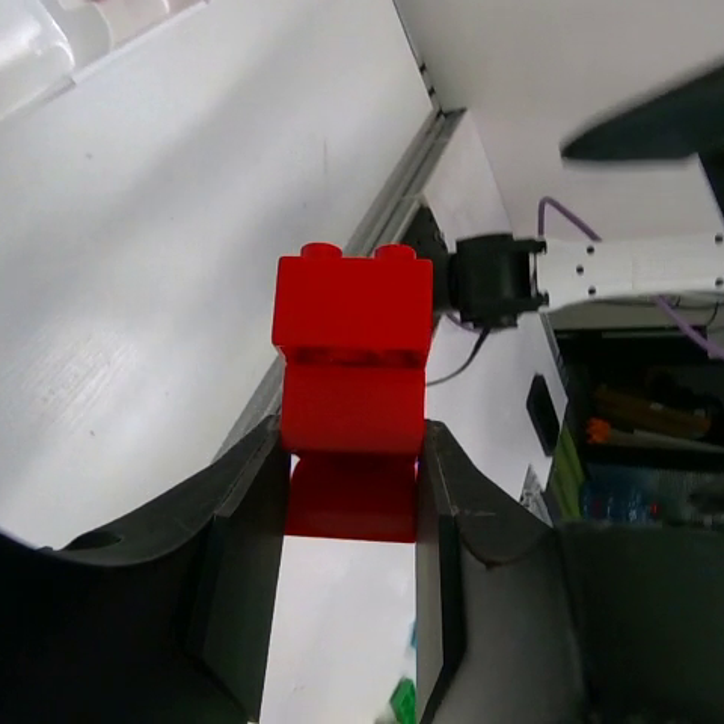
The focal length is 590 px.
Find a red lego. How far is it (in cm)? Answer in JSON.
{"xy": [355, 317], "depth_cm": 11.9}
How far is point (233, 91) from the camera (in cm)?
43.5
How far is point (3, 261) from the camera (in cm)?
30.3
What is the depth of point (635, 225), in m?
0.791
